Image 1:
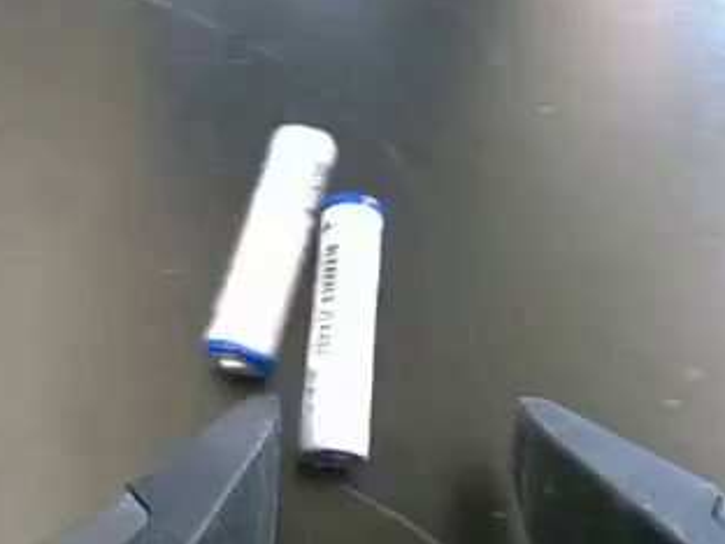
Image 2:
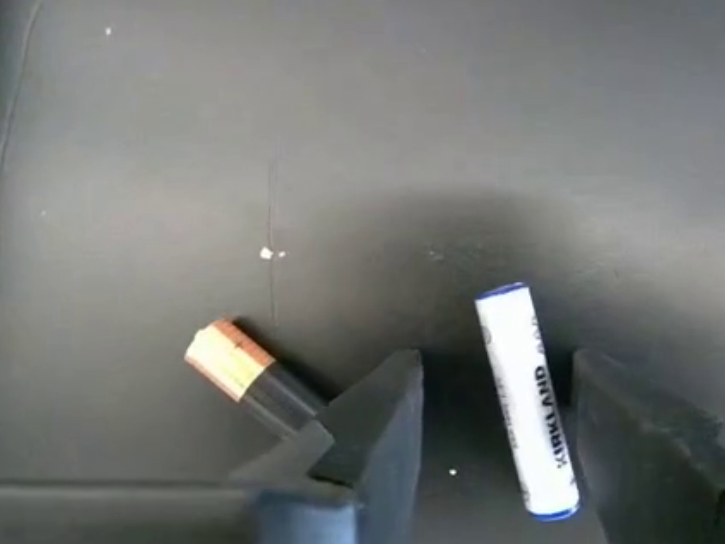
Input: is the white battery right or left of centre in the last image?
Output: right
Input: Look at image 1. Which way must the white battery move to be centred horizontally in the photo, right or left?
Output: right
